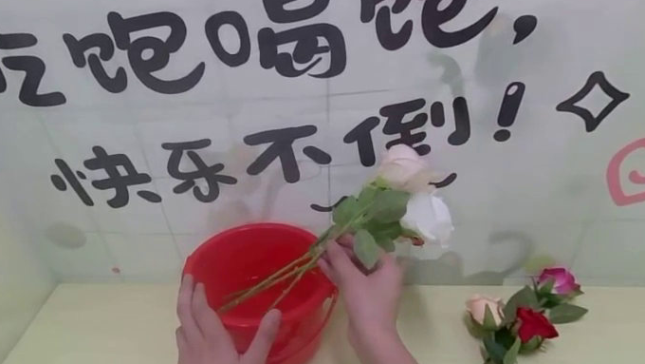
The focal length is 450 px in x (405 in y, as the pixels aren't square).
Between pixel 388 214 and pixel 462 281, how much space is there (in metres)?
0.30

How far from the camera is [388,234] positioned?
1.833 ft

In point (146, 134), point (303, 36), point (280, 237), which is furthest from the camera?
point (280, 237)

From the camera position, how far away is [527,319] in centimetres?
63.2

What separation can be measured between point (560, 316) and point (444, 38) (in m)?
0.46

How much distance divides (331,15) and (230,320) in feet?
1.36

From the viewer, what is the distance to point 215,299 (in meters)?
0.59

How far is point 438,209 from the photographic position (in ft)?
1.68

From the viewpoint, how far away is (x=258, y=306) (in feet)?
1.90

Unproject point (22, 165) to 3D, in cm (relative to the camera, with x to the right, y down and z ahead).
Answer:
(-41.7, -2.5, 59.4)

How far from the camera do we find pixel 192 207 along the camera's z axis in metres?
0.64

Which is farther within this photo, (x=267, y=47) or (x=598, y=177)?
(x=598, y=177)

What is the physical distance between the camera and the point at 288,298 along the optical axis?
0.58 meters

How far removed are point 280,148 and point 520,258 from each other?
41.8 cm

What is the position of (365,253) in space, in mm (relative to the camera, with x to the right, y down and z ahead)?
(47, 88, 515)

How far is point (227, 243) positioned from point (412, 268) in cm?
30.4

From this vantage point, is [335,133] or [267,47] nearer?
[267,47]

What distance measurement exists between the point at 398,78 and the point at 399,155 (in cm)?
10.2

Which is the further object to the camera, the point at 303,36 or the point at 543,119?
the point at 543,119

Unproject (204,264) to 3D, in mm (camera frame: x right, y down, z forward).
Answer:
(-154, 119, 585)

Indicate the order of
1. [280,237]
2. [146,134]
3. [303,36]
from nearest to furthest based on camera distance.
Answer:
1. [303,36]
2. [146,134]
3. [280,237]

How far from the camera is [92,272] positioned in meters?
0.75

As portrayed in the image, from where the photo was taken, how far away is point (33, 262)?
0.69m
